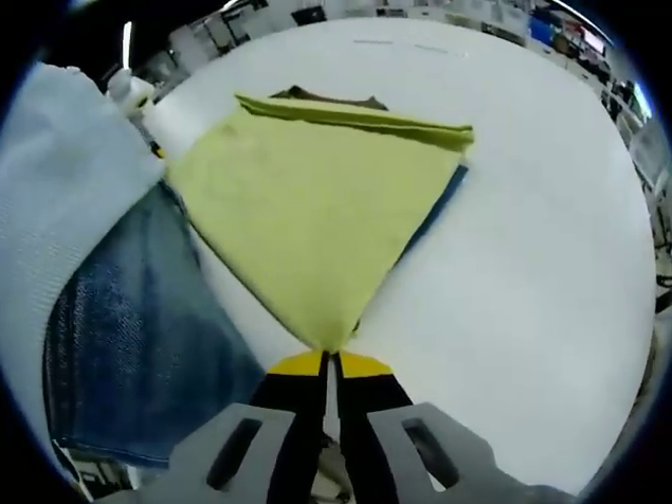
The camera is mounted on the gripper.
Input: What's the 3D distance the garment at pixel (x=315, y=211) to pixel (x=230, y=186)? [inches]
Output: about 4.1 in
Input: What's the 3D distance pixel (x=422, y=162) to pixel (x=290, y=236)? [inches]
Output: about 4.4 in
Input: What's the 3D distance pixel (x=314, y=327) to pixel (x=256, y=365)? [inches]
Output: about 1.9 in
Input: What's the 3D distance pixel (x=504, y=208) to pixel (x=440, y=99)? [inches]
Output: about 6.3 in
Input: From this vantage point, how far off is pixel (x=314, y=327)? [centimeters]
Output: about 12.5 cm
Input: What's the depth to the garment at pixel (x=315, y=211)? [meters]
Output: about 0.155 m
